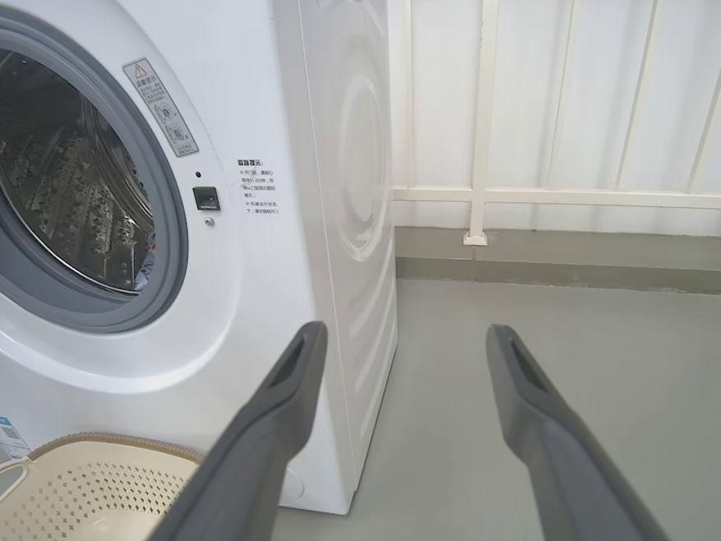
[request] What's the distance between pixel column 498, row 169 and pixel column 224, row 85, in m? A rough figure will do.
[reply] Just about 0.87 metres.
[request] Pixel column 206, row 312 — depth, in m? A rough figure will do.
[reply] Looks like 0.42 metres.
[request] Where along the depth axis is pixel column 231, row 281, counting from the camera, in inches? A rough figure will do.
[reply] Roughly 15 inches.
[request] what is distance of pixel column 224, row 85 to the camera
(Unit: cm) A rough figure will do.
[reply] It's roughly 29 centimetres from the lens.
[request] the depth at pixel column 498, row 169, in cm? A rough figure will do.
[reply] Maybe 102 centimetres.
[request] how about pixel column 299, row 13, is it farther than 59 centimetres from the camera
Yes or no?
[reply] no
